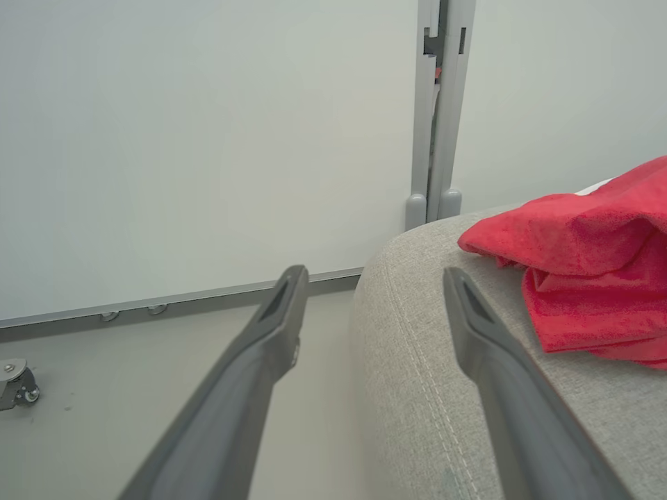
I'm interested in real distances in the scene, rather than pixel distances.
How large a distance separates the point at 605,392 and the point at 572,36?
1.806ft

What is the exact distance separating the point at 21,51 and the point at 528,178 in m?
0.80

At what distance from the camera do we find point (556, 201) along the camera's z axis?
0.661ft

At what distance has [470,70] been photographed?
50.2 centimetres

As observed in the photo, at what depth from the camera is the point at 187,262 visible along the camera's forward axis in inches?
25.79

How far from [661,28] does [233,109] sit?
688 millimetres

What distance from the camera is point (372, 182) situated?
0.60 metres

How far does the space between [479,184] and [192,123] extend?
1.634 feet

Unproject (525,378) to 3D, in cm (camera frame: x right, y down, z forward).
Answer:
(4.0, 2.7, 6.7)

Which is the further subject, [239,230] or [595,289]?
[239,230]

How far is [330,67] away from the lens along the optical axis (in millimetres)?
484

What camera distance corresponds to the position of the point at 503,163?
1.971ft

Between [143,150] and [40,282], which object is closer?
[143,150]

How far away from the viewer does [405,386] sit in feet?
0.81

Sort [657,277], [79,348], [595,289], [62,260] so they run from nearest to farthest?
1. [657,277]
2. [595,289]
3. [62,260]
4. [79,348]

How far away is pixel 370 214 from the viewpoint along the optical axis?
2.087ft

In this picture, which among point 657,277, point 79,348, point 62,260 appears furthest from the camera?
point 79,348

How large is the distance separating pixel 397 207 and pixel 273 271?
0.28m

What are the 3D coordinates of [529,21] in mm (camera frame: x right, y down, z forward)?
(286, -336, 465)

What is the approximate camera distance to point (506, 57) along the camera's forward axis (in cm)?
49.2

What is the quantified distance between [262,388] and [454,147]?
0.58 metres

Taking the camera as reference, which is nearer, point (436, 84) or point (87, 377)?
point (436, 84)

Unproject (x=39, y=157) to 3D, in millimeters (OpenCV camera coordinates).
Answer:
(-427, -134, 516)
